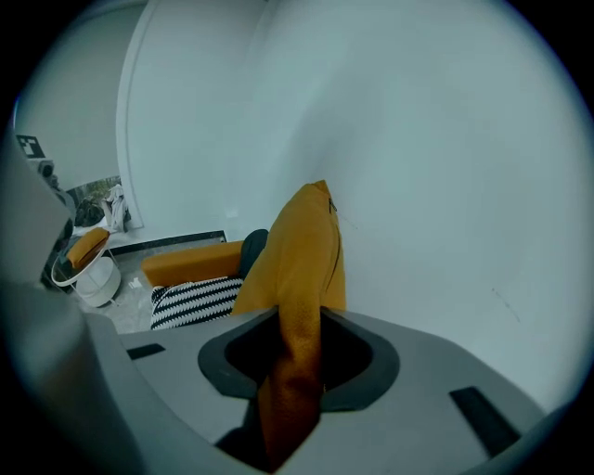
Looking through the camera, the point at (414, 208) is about 20.4cm away.
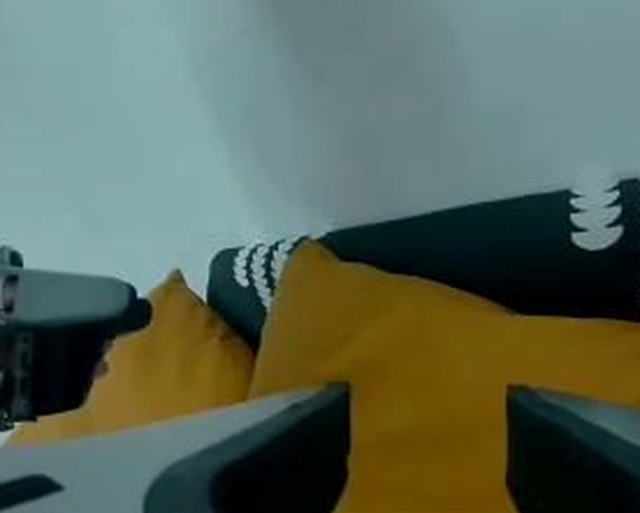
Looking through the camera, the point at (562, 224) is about 27.1cm away.
